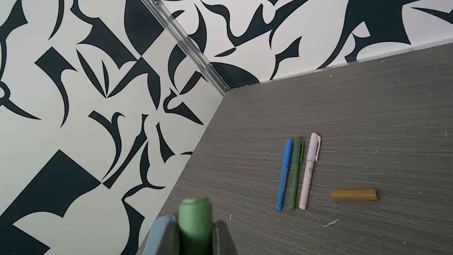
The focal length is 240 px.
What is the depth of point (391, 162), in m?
0.349
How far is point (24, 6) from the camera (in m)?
0.593
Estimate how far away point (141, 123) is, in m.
0.729
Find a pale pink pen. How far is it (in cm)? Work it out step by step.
Location: (314, 147)
Edge pixels: (300, 209), (317, 134)
Size in pixels = √((317 - 300)² + (209 - 134)²) = 77 px
Real size ≈ 13.3 cm
Distance from the camera = focal length · real size / size in pixels = 240 · 13.3 / 77 = 41.5 cm
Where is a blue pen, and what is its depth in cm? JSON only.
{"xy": [289, 141], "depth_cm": 49.0}
